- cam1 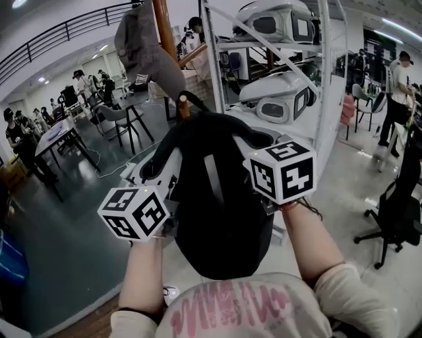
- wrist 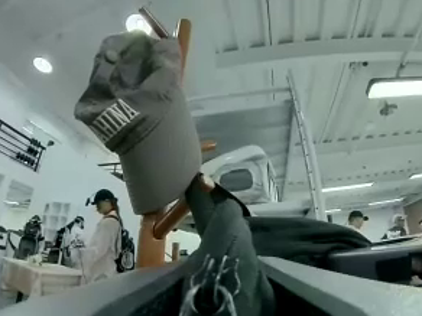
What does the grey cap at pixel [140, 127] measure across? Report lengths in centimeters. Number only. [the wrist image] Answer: 10.7
